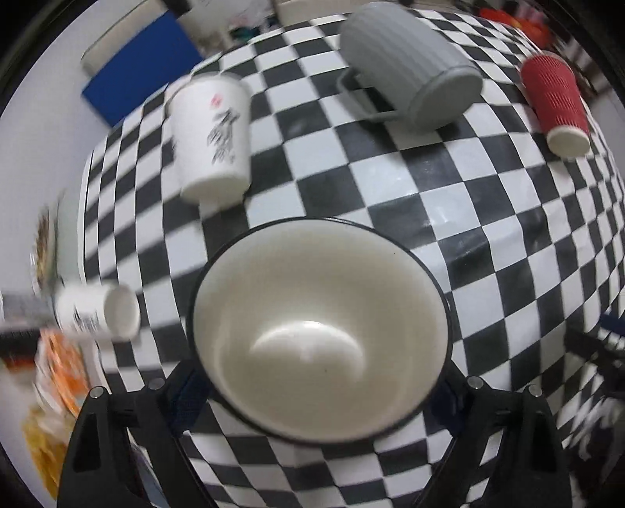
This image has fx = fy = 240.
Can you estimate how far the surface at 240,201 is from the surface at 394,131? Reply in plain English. Straight line: 0.135 meters.
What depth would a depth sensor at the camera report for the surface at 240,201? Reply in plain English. Looks like 0.173 meters.
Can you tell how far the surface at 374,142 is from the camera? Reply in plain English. Estimated at 0.165 meters.
